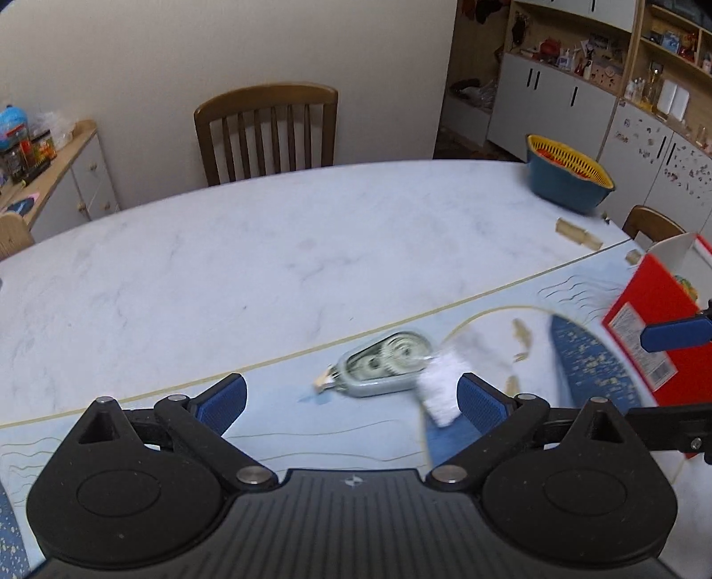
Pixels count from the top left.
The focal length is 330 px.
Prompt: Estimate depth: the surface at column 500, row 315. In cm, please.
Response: 31.0cm

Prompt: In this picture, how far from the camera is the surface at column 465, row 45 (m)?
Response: 2.258m

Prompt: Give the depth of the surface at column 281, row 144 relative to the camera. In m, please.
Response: 1.028m

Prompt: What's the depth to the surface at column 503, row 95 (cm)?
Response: 206.8cm

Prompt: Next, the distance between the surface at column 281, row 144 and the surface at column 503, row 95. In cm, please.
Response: 205.1cm

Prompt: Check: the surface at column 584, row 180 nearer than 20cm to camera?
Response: No

